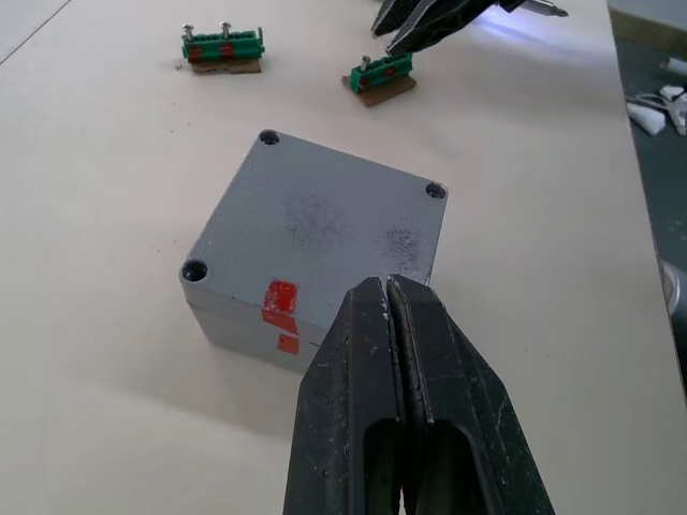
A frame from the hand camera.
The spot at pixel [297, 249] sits 5.5 in from the camera.
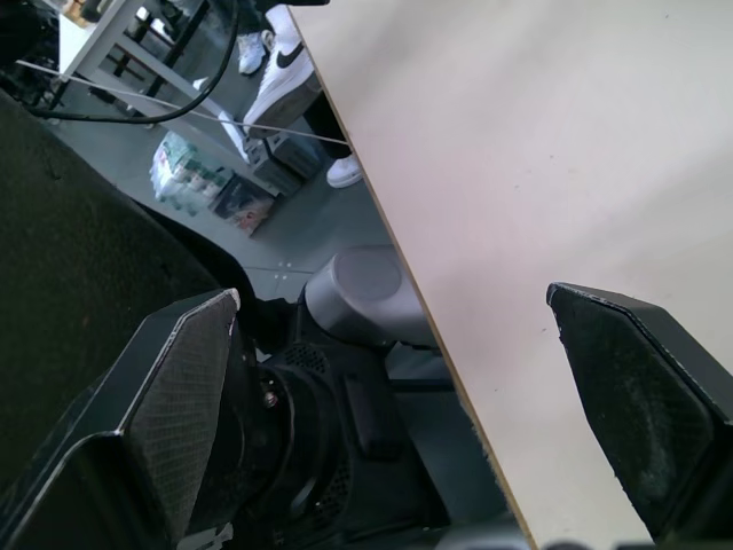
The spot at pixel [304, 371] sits 11.7 in from the camera.
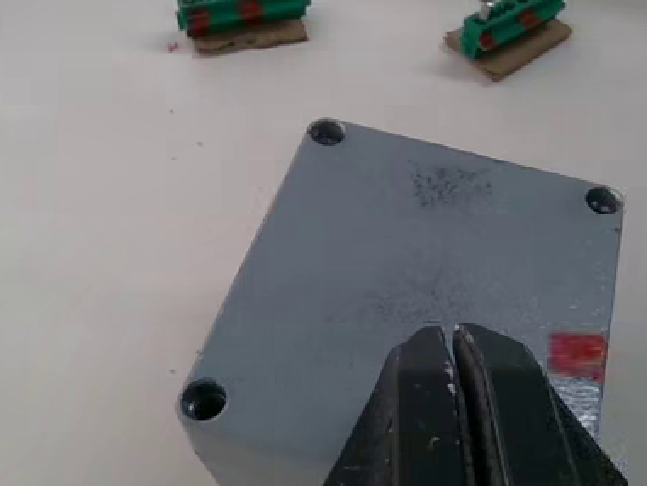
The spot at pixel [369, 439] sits 2.7 in from the camera.
